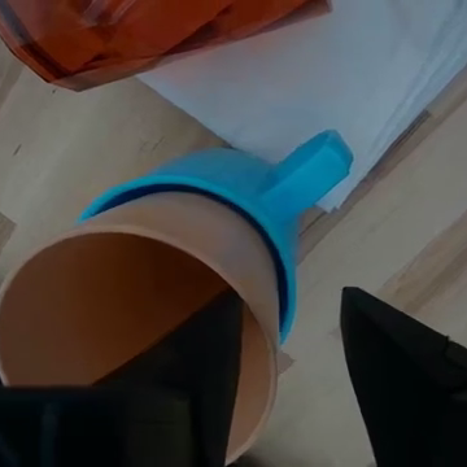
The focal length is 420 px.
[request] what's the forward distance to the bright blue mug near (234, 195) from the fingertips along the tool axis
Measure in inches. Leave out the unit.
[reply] 1.6
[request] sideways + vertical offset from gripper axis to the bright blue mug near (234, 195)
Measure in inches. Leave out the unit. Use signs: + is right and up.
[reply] [-0.8, 0.8]
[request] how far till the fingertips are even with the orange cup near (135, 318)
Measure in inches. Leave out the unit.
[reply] 1.9
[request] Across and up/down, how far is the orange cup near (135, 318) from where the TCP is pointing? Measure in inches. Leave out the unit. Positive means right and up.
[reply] [-2.4, -1.2]
